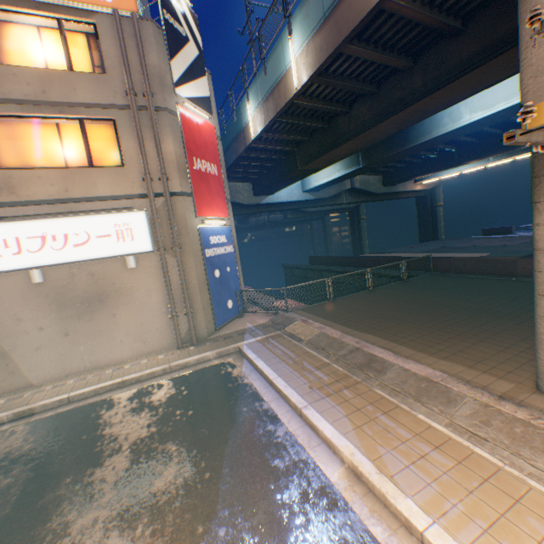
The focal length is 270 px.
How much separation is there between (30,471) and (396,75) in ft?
52.8

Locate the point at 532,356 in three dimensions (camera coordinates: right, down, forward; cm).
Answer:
(587, 191, 613)

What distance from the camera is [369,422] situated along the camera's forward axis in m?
5.07

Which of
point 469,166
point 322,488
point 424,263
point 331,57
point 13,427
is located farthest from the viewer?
point 469,166

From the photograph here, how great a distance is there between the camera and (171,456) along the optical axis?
205 inches

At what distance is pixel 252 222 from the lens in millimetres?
70312

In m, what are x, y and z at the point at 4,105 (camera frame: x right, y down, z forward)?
(-7.96, -4.95, 8.10)

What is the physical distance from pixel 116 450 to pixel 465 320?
10.1m

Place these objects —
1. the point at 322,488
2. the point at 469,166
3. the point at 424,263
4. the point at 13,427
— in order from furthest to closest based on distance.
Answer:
the point at 469,166
the point at 424,263
the point at 13,427
the point at 322,488

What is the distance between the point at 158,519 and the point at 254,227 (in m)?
69.7

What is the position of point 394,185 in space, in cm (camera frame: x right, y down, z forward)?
(1514, -1064, 3353)

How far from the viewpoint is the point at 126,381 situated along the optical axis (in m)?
8.34

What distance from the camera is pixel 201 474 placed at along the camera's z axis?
469 cm

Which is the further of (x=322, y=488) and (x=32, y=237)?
(x=32, y=237)

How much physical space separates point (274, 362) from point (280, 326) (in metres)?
2.94

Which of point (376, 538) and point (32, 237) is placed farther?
point (32, 237)

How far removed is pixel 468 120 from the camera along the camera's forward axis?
44.3ft

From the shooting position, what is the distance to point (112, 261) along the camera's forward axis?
9.47 m

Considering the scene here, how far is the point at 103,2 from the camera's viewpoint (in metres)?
8.83

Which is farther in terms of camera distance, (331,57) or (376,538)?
(331,57)

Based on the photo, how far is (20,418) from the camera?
7297 millimetres

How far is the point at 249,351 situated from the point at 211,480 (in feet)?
15.2

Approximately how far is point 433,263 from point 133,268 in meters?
16.0
